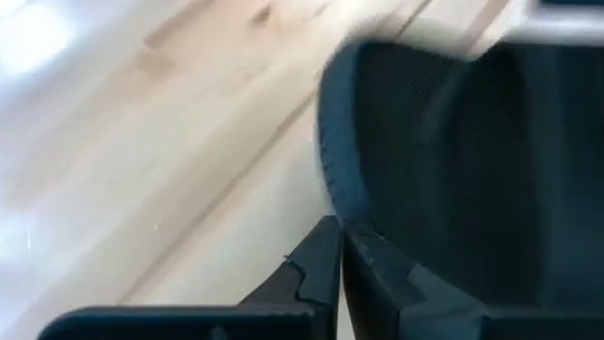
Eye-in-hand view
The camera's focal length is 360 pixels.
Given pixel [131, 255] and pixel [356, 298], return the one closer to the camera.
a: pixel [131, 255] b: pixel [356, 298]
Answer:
b
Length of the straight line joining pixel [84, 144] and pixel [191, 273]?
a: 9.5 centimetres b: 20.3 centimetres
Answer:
a
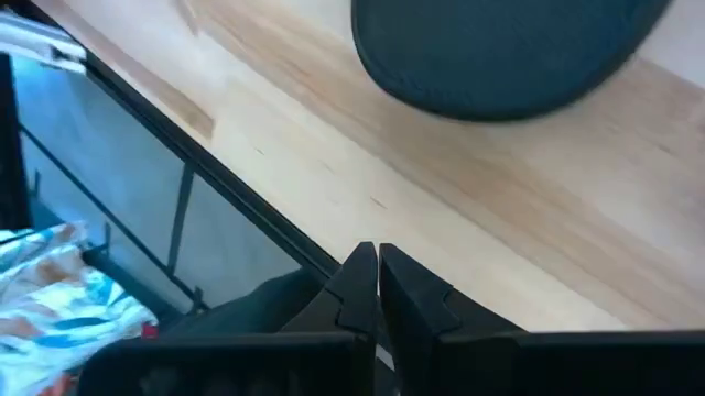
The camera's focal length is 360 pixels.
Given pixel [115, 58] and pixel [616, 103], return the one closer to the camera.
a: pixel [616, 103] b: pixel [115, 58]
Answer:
a
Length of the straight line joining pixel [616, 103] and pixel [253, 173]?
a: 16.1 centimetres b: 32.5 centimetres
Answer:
a
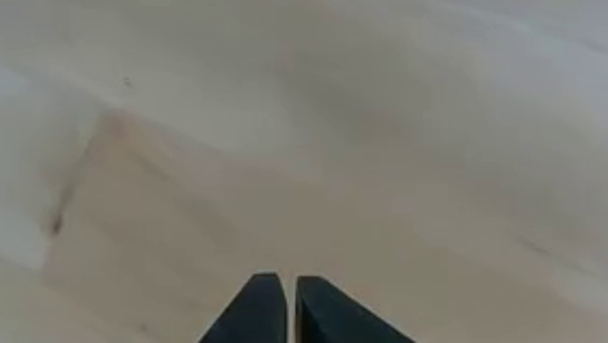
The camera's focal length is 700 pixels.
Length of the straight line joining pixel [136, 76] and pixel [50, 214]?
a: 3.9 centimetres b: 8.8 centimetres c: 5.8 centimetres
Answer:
a
